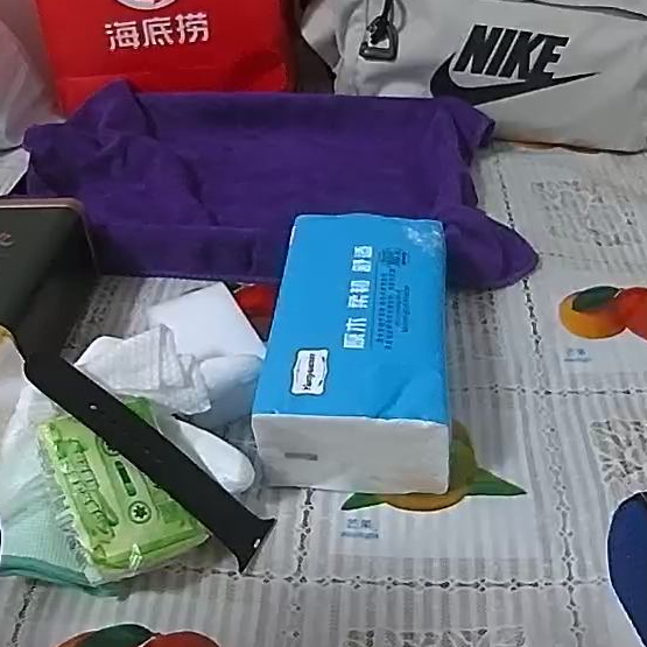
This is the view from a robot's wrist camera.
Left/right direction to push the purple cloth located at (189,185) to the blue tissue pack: right.
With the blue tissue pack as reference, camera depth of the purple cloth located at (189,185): farther.
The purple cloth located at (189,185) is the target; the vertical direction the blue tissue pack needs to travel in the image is up.
